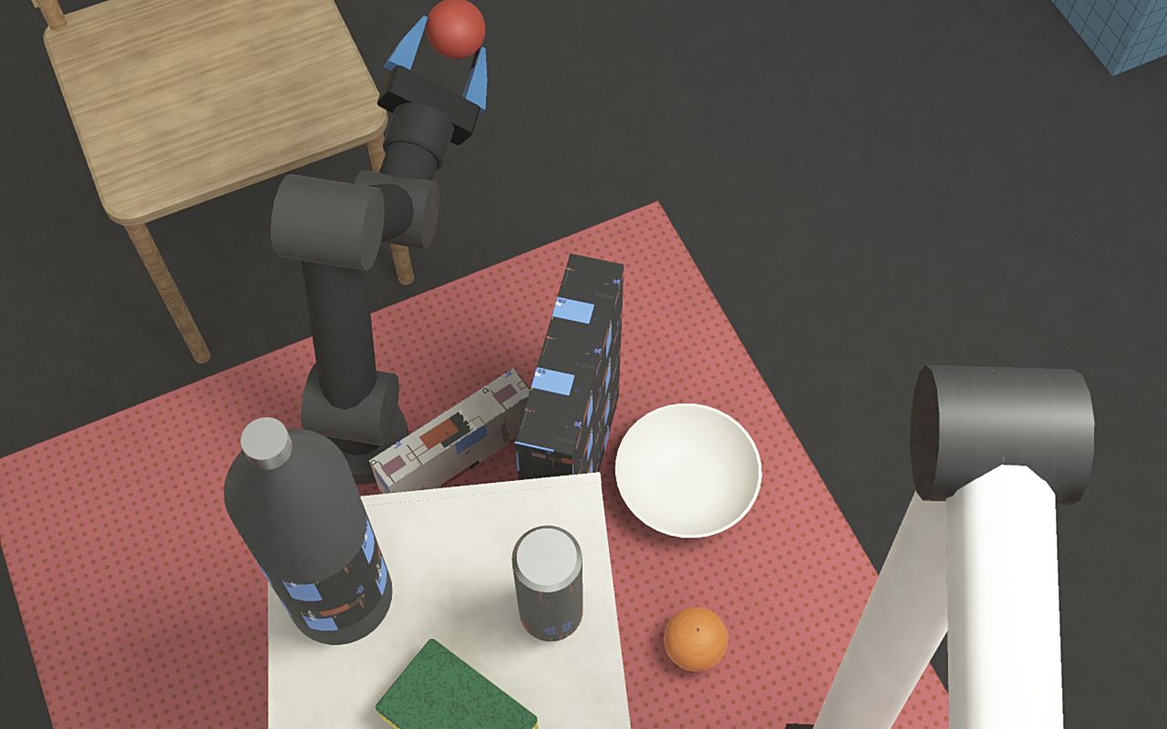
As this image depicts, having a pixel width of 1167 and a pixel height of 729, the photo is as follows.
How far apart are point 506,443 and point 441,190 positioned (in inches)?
45.23

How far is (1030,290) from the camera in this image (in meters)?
2.519

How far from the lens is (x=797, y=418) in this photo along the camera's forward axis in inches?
94.64

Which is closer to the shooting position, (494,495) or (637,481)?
(494,495)

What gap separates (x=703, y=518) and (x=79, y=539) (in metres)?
0.671

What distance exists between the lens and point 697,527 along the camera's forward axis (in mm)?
1510

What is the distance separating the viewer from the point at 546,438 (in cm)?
126.4

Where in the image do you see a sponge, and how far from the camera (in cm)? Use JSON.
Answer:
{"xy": [449, 696], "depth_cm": 111.8}

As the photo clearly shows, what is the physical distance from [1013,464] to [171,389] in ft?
6.331

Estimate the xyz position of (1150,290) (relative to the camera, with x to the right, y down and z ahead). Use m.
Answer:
(1.008, -0.132, 2.518)

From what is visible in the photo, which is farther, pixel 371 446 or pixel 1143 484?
pixel 1143 484

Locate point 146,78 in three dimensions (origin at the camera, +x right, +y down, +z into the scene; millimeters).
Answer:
(-669, -438, 2169)

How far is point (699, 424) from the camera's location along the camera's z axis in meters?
1.553

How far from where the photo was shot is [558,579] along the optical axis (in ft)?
3.450

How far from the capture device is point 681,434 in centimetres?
155.9

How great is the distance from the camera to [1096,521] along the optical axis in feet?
7.593

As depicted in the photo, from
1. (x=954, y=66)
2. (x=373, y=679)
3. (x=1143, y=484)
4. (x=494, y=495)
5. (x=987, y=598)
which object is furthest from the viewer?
(x=954, y=66)

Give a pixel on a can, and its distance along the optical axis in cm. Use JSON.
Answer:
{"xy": [549, 582], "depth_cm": 105.0}

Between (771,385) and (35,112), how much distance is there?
1496 mm
